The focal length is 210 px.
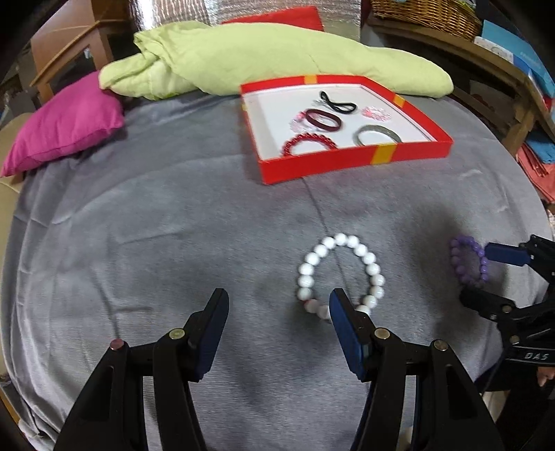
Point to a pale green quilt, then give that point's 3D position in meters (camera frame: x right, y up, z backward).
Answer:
[277, 56], at (0.001, 0.343, -0.291)

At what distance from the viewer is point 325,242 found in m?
0.159

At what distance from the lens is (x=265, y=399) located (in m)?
0.111

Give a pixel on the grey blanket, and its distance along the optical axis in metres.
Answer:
(155, 226), 0.189 metres

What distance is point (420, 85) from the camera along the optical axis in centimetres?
32.3

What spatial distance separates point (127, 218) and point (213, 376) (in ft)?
0.632

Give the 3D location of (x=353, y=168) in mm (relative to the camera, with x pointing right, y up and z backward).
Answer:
(81, 74, -207)

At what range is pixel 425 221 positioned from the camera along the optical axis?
0.165 m

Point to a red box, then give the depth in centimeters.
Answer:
(346,159), 19.8 centimeters

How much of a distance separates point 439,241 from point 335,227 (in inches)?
4.02

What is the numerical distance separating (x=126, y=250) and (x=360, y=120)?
0.337 metres

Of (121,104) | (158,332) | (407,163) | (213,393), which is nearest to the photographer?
(213,393)

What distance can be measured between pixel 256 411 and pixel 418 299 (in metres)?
0.143

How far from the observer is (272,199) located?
193 millimetres

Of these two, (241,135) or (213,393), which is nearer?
(213,393)

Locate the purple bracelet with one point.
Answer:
(467, 242)

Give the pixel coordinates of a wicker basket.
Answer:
[426, 14]

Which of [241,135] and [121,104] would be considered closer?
[241,135]

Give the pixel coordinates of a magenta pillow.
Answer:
(65,120)

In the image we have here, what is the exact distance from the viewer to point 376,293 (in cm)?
13.5

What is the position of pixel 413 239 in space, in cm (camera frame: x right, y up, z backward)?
(11.8, -0.1, -15.7)

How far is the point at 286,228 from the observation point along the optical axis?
0.571ft

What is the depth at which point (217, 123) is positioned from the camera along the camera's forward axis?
0.973 ft
